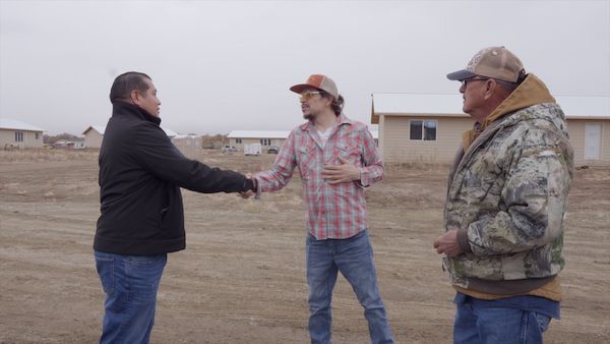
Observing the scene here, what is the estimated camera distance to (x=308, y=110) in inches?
137

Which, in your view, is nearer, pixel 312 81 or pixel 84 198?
pixel 312 81

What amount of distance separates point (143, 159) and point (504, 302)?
211 centimetres

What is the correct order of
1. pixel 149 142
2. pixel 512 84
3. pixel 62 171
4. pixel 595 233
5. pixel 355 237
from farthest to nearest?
pixel 62 171 > pixel 595 233 > pixel 355 237 > pixel 149 142 > pixel 512 84

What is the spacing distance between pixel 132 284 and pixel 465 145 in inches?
81.8

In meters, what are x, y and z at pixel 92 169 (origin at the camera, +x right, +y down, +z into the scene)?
(-10.55, -0.13, 23.34)

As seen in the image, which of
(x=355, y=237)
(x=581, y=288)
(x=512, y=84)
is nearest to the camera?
(x=512, y=84)

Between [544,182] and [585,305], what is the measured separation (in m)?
3.79

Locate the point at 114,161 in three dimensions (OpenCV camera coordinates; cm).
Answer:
(-114, -6, 283)

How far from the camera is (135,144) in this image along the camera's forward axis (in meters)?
2.80

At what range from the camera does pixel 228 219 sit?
989 cm

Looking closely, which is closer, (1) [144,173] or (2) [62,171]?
(1) [144,173]

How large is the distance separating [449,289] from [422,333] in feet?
4.36

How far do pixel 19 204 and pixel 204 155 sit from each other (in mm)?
33735

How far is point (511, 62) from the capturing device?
7.54 ft

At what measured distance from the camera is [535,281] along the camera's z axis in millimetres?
2191

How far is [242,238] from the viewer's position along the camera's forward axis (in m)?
8.09

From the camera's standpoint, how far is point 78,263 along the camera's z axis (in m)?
6.50

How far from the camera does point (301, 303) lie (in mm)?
4941

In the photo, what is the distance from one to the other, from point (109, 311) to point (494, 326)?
217 cm

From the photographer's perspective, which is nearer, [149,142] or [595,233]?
[149,142]

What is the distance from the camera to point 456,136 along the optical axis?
2191 cm

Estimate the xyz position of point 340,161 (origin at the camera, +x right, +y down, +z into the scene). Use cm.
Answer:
(25, -8, 336)
